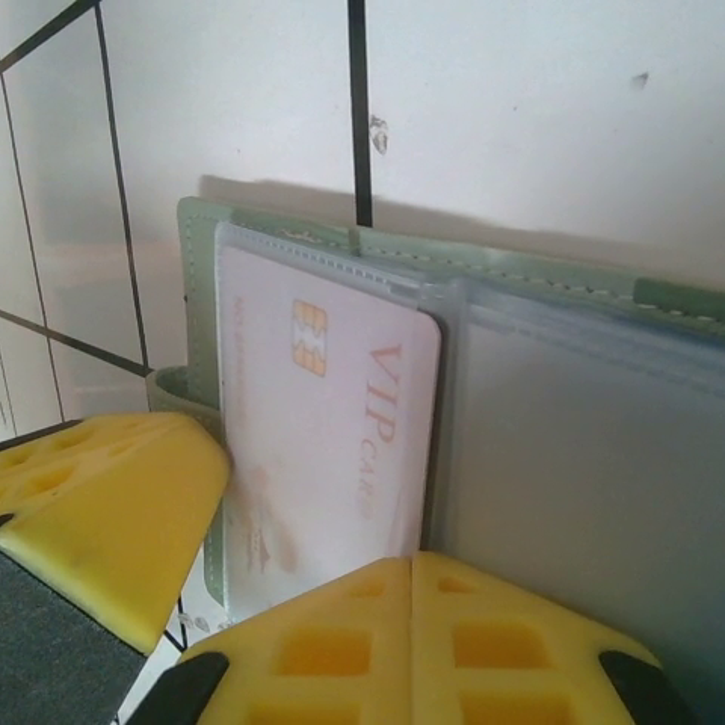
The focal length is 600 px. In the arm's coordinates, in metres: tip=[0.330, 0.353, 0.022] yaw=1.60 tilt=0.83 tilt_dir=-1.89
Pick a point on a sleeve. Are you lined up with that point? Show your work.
Sleeve: at (641, 500)
Spot straight below the gripper: (446, 568)
Error right in the image ≈ 0.031 m
Error up in the image ≈ 0.022 m
Image right, in the arm's axes = (cos(yaw), sin(yaw)) = (cos(1.60), sin(1.60)) = (-0.029, 1.000)
Image up, in the arm's axes = (-sin(yaw), cos(yaw)) = (-1.000, -0.029)
Move = error right × image right + error up × image up = 0.031 × (-0.029, 1.000) + 0.022 × (-1.000, -0.029) = (-0.023, 0.030) m
Goal = tip + move = (0.330, 0.353) + (-0.023, 0.030) = (0.307, 0.383) m
Length of the move = √((-0.023)² + 0.030²) = 0.038 m
Lined up (within 0.02 m)? 0.038 ≥ 0.02, so no
